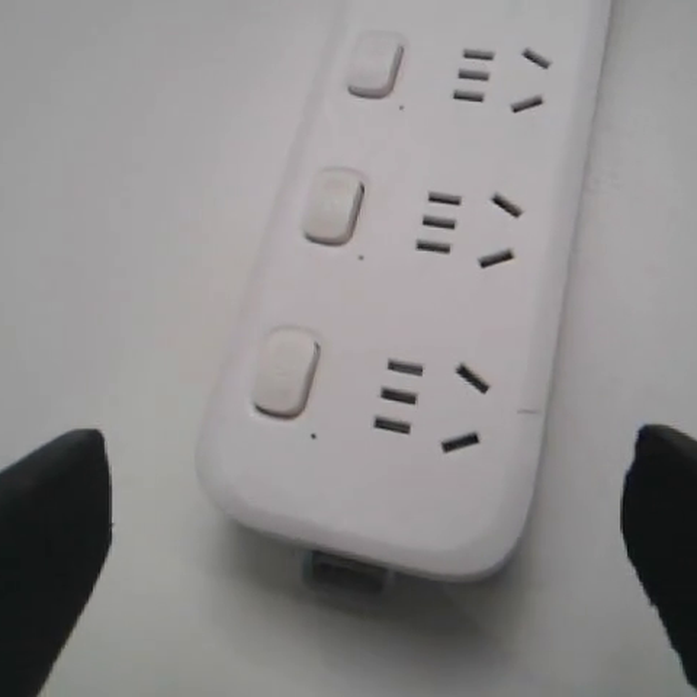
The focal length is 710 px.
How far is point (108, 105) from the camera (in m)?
0.228
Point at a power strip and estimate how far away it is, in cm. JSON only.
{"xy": [375, 414], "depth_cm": 15.0}
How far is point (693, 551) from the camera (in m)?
0.100
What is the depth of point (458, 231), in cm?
16.5
